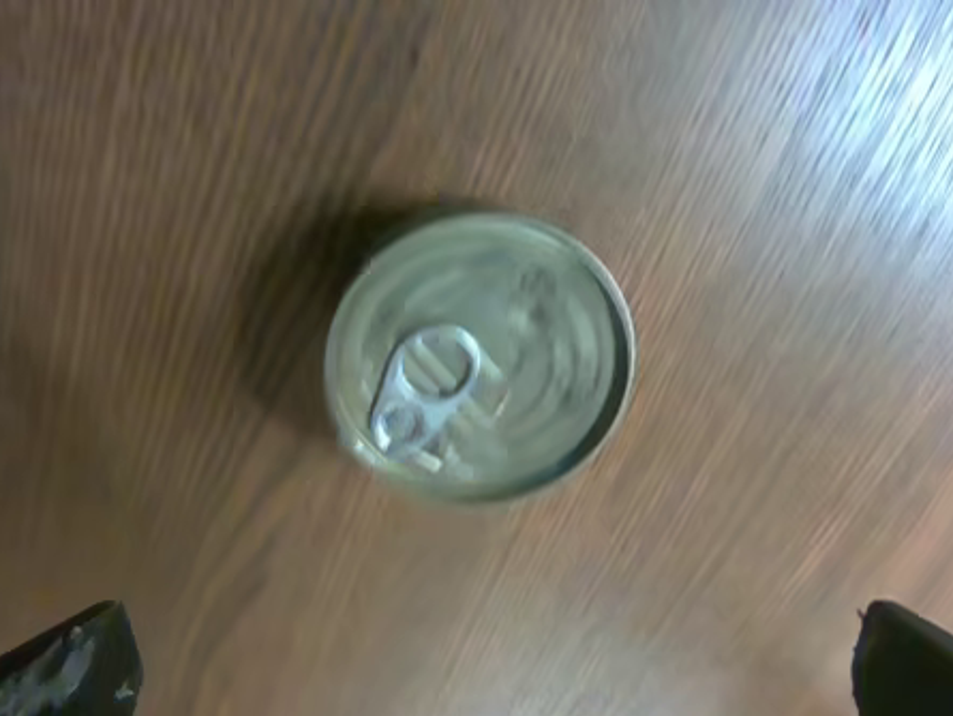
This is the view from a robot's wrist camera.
<question>Shift the hand to face the small tin can near (x=480, y=344): how much over and up or down (meters)?</question>
<answer>Left: 0.006 meters, up: 0.009 meters.</answer>
<question>After going 0.057 meters forward, am I still short of the small tin can near (x=480, y=344)?</question>
<answer>Yes.</answer>
